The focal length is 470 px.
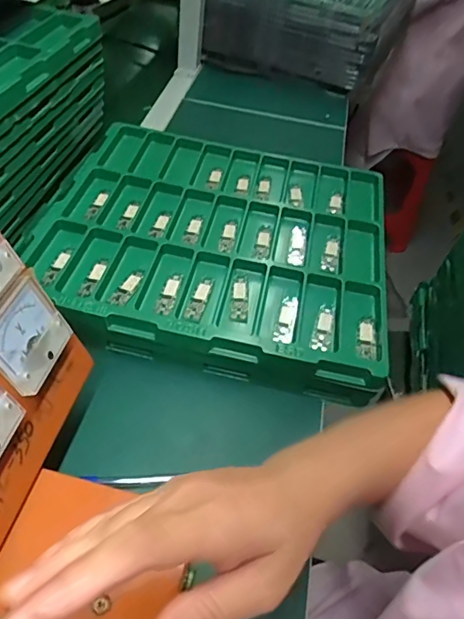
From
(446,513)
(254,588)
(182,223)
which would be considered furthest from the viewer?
(182,223)

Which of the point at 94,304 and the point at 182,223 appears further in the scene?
the point at 182,223

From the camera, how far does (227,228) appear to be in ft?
1.940

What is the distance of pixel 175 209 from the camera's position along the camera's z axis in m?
0.599

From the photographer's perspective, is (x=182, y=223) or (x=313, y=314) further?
(x=182, y=223)

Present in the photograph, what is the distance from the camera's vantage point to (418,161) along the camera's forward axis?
5.622 ft

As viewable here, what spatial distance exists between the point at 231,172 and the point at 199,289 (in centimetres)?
23.9

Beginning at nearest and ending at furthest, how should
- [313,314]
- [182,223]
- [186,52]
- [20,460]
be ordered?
[20,460] → [313,314] → [182,223] → [186,52]

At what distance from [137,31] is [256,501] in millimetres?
1301

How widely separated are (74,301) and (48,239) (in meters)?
0.110

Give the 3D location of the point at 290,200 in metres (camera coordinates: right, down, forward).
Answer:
(0.077, -0.142, 0.653)

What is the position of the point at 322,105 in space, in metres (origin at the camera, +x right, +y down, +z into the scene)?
(0.166, -0.376, 0.939)

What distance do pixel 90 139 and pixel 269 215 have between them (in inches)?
12.73

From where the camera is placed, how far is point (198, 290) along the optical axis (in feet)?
1.687

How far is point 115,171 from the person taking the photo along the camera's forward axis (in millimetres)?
638

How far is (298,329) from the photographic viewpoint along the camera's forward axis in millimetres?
483

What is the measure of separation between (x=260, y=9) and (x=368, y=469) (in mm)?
917

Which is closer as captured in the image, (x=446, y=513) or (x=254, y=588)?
(x=254, y=588)

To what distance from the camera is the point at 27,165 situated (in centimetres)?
57.0

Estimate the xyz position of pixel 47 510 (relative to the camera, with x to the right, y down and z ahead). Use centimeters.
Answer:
(-13.2, 14.4, 31.3)

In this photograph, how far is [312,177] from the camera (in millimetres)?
698

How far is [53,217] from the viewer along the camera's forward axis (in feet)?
1.794

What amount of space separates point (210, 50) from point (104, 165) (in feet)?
1.587
